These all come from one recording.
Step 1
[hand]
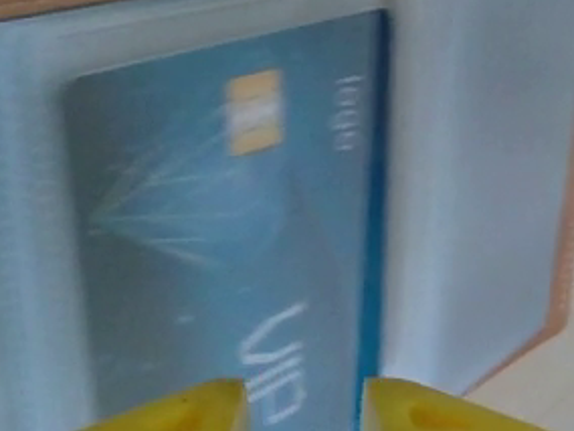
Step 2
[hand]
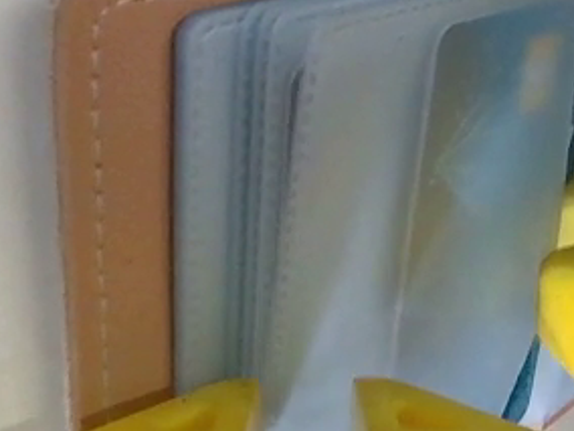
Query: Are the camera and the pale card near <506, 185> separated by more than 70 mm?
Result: yep
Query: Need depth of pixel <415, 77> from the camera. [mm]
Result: 90 mm
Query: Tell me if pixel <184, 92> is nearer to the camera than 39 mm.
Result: nope
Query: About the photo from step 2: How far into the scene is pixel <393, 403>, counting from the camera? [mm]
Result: 85 mm
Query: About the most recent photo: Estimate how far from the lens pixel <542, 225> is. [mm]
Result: 123 mm
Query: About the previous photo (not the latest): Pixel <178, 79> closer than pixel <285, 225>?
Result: yep
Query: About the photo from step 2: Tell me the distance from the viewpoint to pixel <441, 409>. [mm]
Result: 84 mm
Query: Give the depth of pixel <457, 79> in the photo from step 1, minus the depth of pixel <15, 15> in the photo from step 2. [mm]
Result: 69 mm
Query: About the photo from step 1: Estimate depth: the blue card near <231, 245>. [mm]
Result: 112 mm
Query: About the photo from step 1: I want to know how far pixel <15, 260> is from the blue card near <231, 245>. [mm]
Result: 30 mm
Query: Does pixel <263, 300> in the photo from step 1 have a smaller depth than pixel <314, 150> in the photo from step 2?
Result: nope
